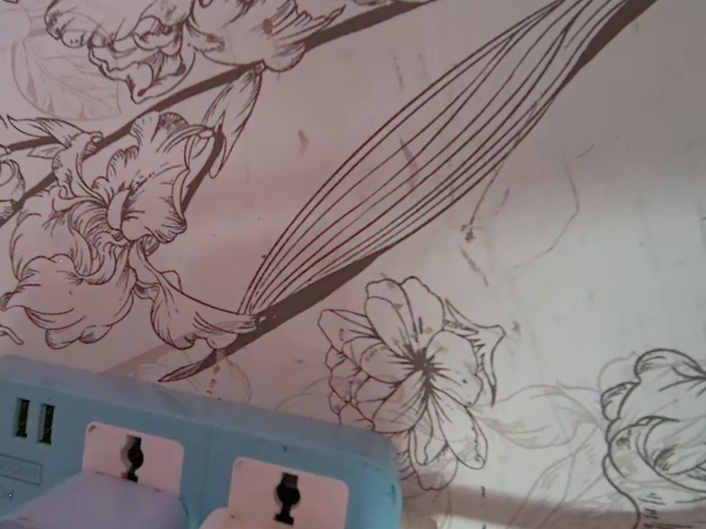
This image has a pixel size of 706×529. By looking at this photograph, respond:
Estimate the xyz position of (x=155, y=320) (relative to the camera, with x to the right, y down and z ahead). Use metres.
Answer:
(-0.073, 0.019, 0.192)

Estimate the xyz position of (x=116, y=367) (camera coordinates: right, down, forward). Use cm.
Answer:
(-8.9, 3.6, 19.1)

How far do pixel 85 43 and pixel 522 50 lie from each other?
0.502ft

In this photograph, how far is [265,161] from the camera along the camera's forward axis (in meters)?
0.194

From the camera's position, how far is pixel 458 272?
0.191 meters

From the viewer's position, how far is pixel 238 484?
0.511 ft

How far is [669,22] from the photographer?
19.4 centimetres

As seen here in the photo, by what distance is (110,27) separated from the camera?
198mm

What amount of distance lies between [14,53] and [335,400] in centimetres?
17.9

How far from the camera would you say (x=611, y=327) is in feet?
0.620

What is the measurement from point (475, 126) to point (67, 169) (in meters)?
0.146

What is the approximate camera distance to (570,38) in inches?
7.64

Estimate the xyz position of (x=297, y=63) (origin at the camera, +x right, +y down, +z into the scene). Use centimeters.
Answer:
(-2.1, -6.5, 19.6)

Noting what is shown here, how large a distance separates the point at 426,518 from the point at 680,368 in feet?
0.273

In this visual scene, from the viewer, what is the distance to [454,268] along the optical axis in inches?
7.51

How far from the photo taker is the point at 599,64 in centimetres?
19.3

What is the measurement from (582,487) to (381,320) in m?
0.074
